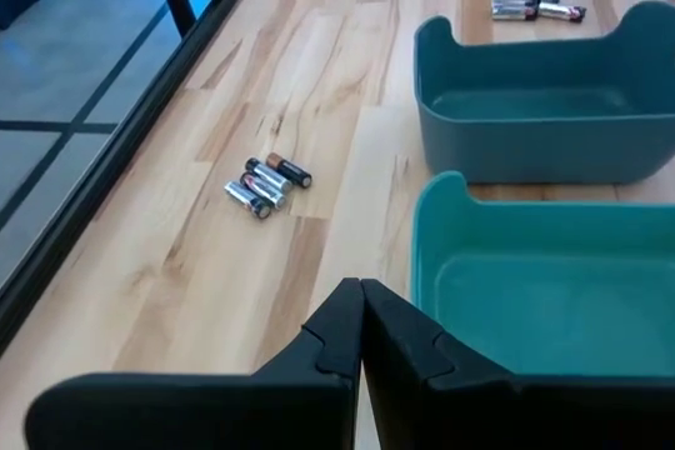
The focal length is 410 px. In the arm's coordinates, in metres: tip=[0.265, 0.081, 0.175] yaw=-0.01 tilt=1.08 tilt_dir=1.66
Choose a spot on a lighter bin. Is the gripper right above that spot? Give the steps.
Lighter bin: pixel (573, 300)
Going straight down, the gripper lands at: (398, 447)
Error right in the image ≈ 0.122 m
Error up in the image ≈ 0.078 m
Image right, in the arm's axes = (cos(yaw), sin(yaw)) = (cos(-0.01), sin(-0.01)) = (1.000, -0.010)
Image up, in the arm's axes = (-sin(yaw), cos(yaw)) = (0.010, 1.000)
Move = error right × image right + error up × image up = 0.122 × (1.000, -0.010) + 0.078 × (0.010, 1.000) = (0.123, 0.077) m
Goal = tip + move = (0.265, 0.081) + (0.123, 0.077) = (0.388, 0.158) m
Distance to move = √(0.123² + 0.077²) = 0.145 m
Lined up (within 0.02 m)? 0.145 ≥ 0.02, so no
